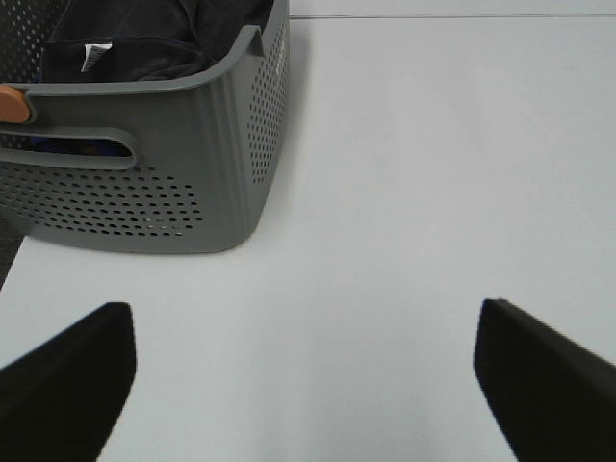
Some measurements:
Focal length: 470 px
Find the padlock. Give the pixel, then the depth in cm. The camera can't see the padlock from here.
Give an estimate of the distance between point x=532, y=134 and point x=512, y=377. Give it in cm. Estimated: 47.9 centimetres.
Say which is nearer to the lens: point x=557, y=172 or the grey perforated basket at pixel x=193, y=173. It's the grey perforated basket at pixel x=193, y=173.
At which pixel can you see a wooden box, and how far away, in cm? I don't see a wooden box.
